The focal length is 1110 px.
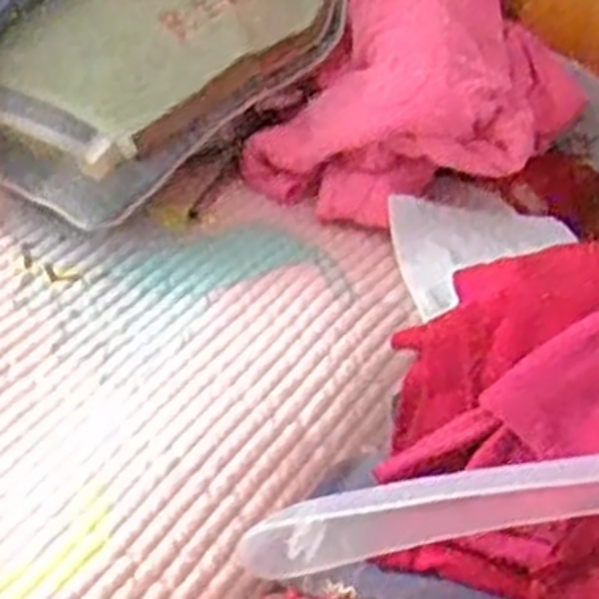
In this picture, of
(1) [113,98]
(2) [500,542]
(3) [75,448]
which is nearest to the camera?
(2) [500,542]

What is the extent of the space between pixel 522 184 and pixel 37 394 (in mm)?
400

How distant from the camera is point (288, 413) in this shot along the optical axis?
1.973 feet

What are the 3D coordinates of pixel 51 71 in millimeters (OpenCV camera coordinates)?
(-164, -150, 729)

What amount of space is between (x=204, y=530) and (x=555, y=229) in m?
0.37

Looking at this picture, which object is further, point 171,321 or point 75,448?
point 171,321

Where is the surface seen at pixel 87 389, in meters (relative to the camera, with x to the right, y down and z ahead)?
(-0.117, 0.050, 0.606)

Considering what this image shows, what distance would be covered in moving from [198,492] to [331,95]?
34.1 centimetres

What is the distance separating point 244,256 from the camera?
716 mm

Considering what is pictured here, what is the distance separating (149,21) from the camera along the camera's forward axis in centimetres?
76.2

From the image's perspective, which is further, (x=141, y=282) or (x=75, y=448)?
(x=141, y=282)

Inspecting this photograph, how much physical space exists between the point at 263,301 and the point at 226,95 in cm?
16.4

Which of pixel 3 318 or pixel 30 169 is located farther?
pixel 30 169

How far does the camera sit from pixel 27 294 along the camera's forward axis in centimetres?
66.3

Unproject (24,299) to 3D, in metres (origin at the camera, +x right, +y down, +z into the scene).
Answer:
(-0.166, 0.000, 0.660)

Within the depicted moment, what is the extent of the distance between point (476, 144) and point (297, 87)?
17.2 centimetres

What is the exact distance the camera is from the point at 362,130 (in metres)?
0.76

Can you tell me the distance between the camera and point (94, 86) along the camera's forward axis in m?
0.72

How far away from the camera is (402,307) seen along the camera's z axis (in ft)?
2.27

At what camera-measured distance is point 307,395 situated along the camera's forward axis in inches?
24.13

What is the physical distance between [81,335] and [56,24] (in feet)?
0.78

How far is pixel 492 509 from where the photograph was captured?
0.44 m

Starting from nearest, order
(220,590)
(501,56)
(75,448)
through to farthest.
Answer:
(220,590)
(75,448)
(501,56)
